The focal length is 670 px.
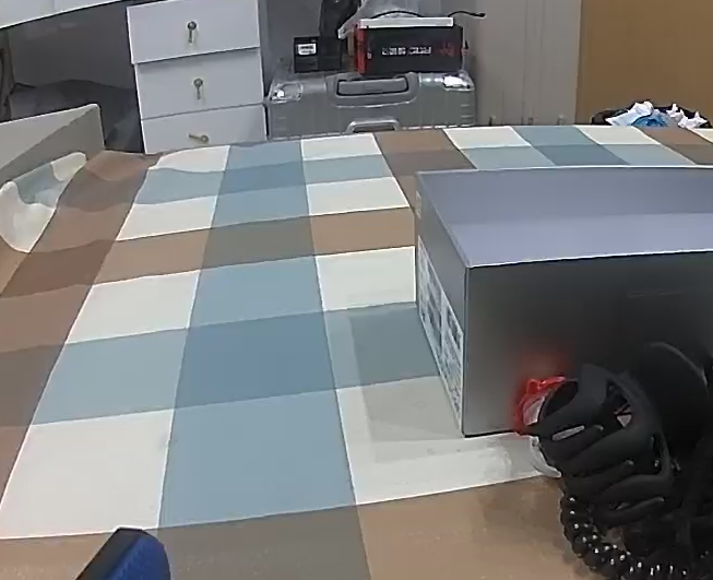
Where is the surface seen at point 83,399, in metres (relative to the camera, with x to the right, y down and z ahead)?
(-0.112, 0.042, 0.255)

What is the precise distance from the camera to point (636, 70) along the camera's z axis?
2087 millimetres

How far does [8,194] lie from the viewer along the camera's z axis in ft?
1.39

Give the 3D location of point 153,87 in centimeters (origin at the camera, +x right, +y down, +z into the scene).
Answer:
(-52.7, -51.6, 161.3)

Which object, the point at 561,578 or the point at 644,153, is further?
the point at 644,153

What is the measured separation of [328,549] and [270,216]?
269 mm

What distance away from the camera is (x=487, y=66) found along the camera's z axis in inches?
62.13

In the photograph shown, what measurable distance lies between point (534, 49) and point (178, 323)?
1.50 meters

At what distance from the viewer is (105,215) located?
442 mm

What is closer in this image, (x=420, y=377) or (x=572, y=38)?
(x=420, y=377)

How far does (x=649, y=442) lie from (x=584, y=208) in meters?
0.15

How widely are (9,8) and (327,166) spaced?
1447 mm

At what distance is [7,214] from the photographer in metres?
0.41

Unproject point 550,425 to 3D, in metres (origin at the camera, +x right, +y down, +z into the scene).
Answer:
(0.052, 0.036, 0.173)

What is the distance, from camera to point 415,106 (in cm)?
144.1

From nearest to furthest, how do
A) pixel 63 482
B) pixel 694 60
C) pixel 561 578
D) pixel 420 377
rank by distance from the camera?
pixel 561 578 → pixel 63 482 → pixel 420 377 → pixel 694 60

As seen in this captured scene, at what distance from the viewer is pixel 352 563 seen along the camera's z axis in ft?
0.57

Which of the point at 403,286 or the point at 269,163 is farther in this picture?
the point at 269,163

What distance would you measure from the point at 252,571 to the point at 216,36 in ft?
5.22

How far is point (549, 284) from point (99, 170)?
422mm

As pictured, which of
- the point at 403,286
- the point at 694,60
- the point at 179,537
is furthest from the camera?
the point at 694,60

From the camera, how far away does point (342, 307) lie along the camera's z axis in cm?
30.7

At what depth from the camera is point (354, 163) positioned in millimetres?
509
